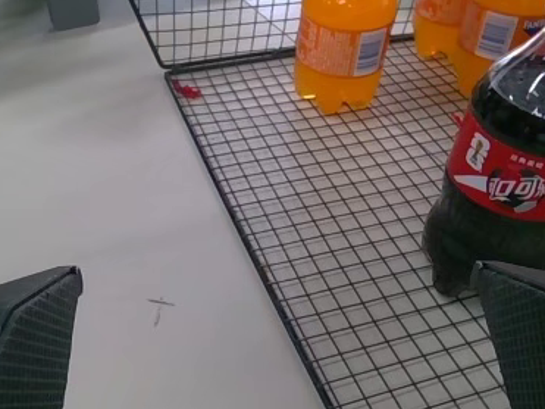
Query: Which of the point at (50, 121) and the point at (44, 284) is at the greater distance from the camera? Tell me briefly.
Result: Looks like the point at (50, 121).
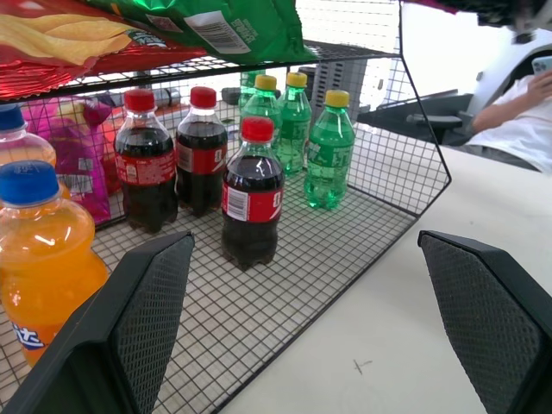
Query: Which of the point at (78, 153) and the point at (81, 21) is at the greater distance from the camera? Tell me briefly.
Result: Looks like the point at (78, 153).
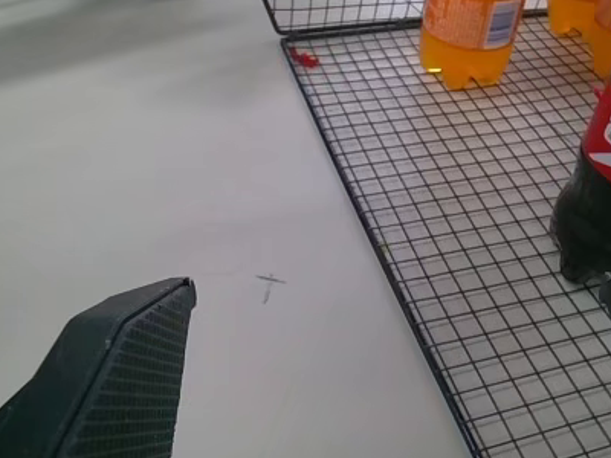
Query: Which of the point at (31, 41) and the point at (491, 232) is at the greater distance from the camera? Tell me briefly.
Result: Looks like the point at (31, 41).
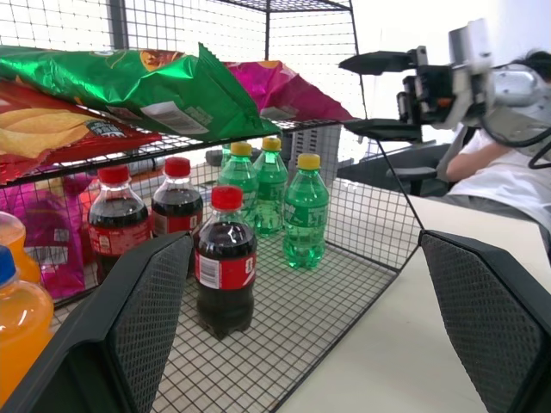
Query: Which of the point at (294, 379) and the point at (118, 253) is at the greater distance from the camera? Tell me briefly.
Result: Looks like the point at (118, 253).
